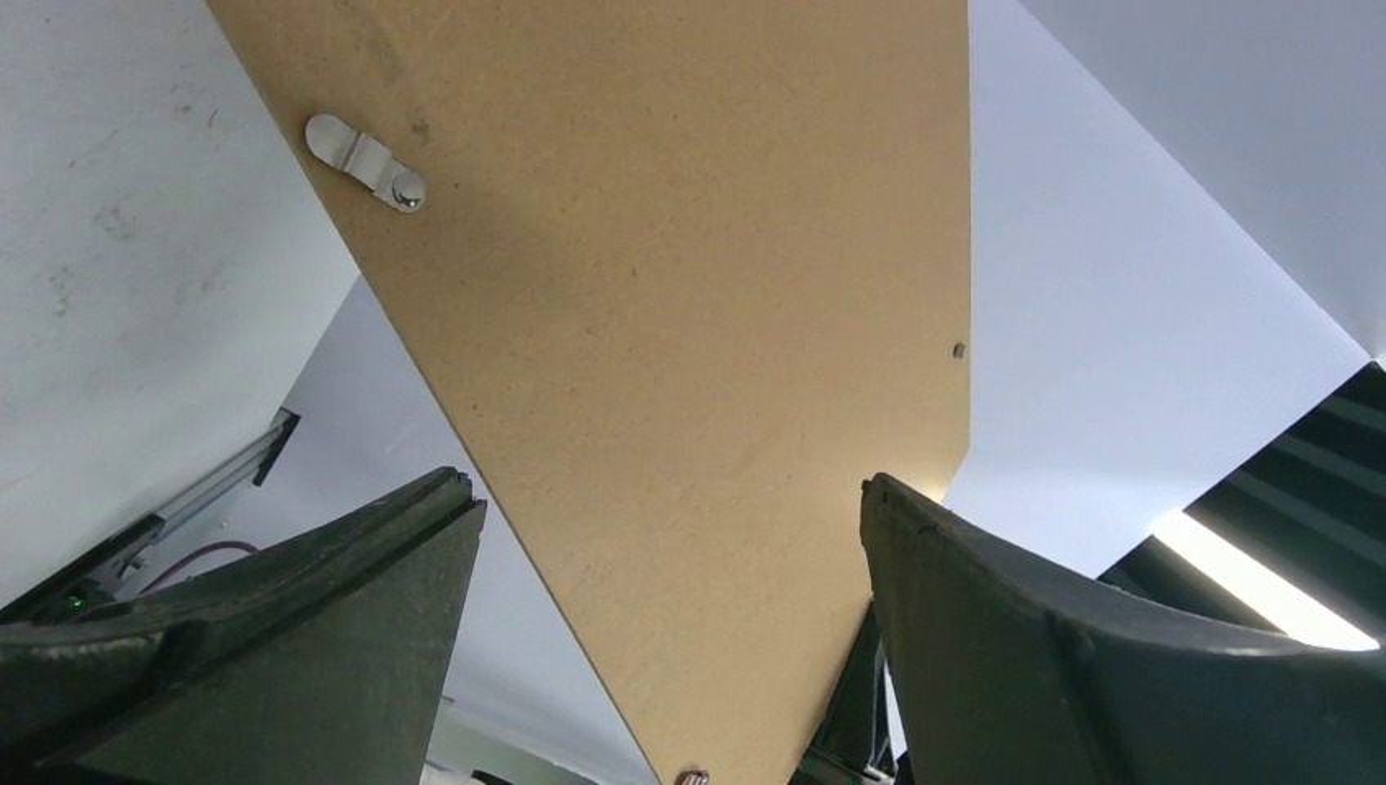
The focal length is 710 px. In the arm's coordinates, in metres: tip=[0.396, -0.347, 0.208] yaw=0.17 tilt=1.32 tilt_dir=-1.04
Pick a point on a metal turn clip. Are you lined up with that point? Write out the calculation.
Metal turn clip: pixel (363, 161)
Where the gripper would land, going straight down: (438, 342)
Error right in the image ≈ 0.024 m (as if seen from straight overhead; perspective puts the point's pixel left of the landing spot)
Error up in the image ≈ 0.004 m
Image right, in the arm's axes = (cos(yaw), sin(yaw)) = (cos(0.17), sin(0.17)) = (0.986, 0.169)
Image up, in the arm's axes = (-sin(yaw), cos(yaw)) = (-0.169, 0.986)
Move = error right × image right + error up × image up = 0.024 × (0.986, 0.169) + 0.004 × (-0.169, 0.986) = (0.023, 0.008) m
Goal = tip + move = (0.396, -0.347) + (0.023, 0.008) = (0.419, -0.339) m
Distance to move = √(0.023² + 0.008²) = 0.024 m
Lined up (within 0.02 m)? 0.024 ≥ 0.02, so no
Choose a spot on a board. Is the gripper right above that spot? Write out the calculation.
Board: pixel (687, 327)
Where the gripper would land, going straight down: (438, 342)
Error right in the image ≈ 0.011 m
Error up in the image ≈ -0.065 m (as if seen from straight overhead; perspective puts the point's pixel above the landing spot)
Image right, in the arm's axes = (cos(yaw), sin(yaw)) = (cos(0.17), sin(0.17)) = (0.986, 0.169)
Image up, in the arm's axes = (-sin(yaw), cos(yaw)) = (-0.169, 0.986)
Move = error right × image right + error up × image up = 0.011 × (0.986, 0.169) + (-0.065) × (-0.169, 0.986) = (0.022, -0.062) m
Goal = tip + move = (0.396, -0.347) + (0.022, -0.062) = (0.418, -0.409) m
Distance to move = √(0.022² + (-0.062)²) = 0.066 m
Lined up (within 0.02 m)? 0.066 ≥ 0.02, so no
